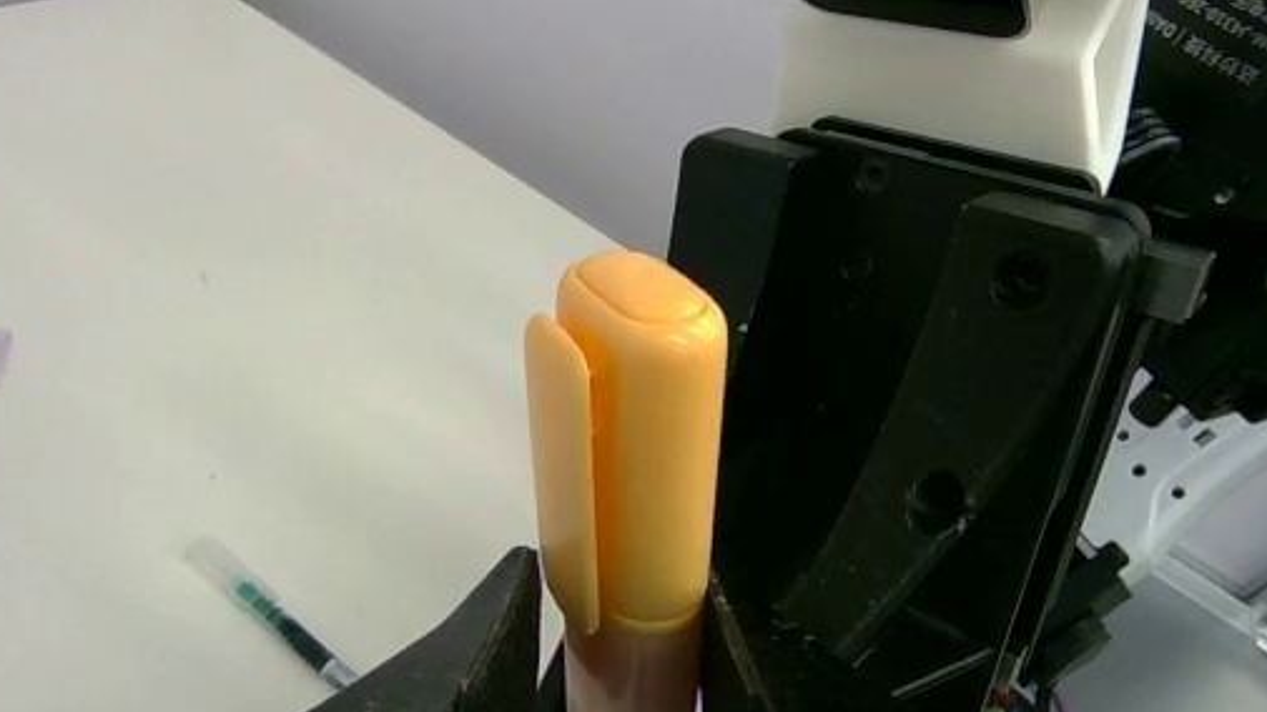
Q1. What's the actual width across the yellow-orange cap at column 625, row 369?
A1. Probably around 0.021 m.

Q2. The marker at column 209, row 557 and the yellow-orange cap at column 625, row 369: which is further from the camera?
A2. I'd go with the marker.

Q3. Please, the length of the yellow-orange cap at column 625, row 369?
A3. It's about 0.044 m long.

